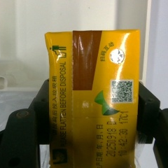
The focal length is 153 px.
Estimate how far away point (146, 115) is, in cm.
7.6
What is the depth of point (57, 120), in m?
0.073
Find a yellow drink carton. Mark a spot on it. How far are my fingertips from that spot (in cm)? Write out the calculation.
Where the fingertips would meet: at (93, 92), depth ≈ 11.2 cm
Yellow drink carton: at (92, 97), depth ≈ 7.1 cm
Forward = object depth - fingertip depth = 7.1 - 11.2 = -4.1 cm
Right of the fingertips ≈ -0.4 cm
Down from the fingertips ≈ 0.0 cm
Straight-line distance = sqrt(forward^2 + right^2 + down^2) = sqrt((-4.1)^2 + (-0.4)^2 + 0.0^2) = 4.1 cm
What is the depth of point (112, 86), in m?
0.071
